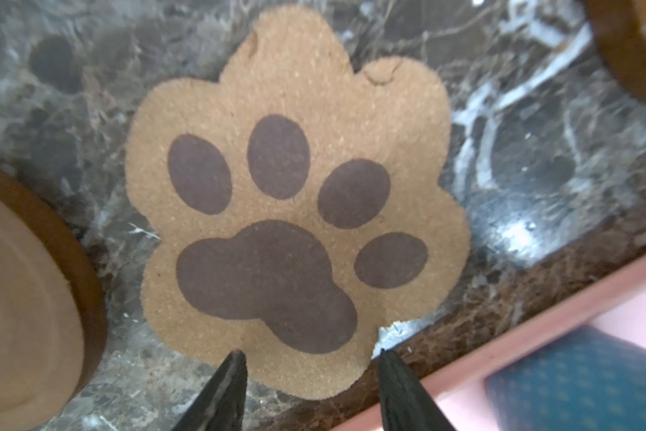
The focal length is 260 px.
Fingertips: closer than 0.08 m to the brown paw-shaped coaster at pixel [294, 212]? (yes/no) yes
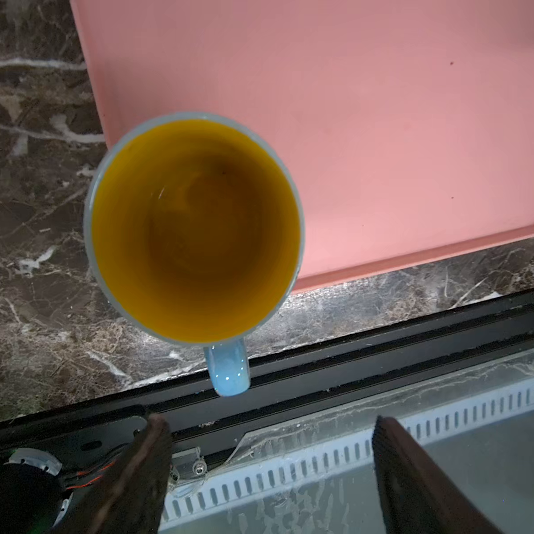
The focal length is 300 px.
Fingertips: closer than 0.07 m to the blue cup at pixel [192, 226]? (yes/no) no
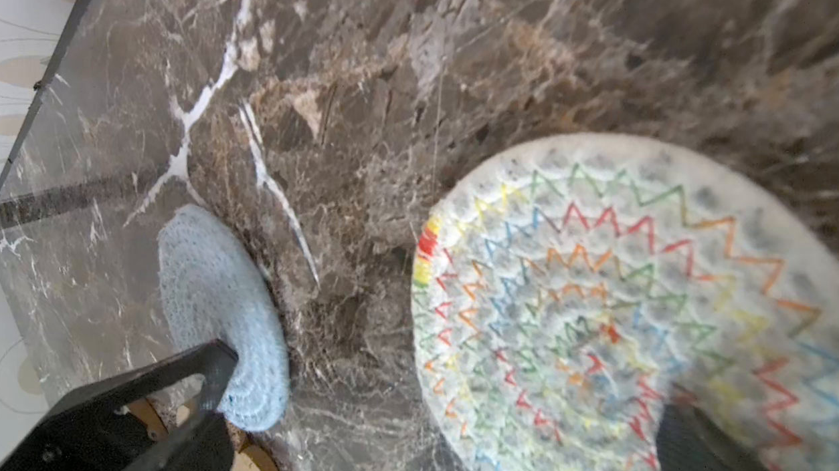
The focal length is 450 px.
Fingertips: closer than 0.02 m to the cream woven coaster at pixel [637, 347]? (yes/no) no
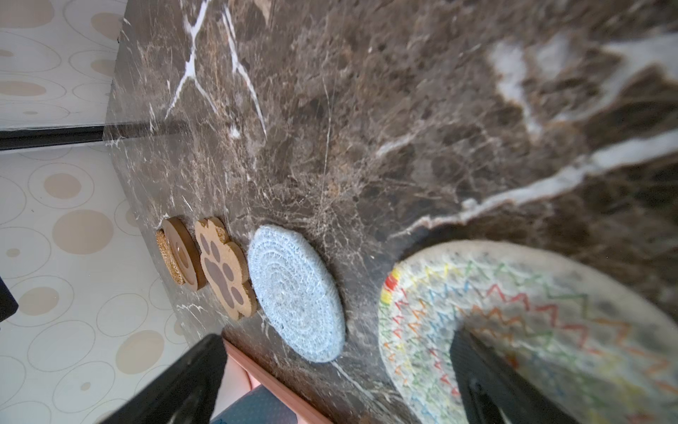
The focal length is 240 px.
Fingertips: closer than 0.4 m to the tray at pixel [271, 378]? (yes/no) yes
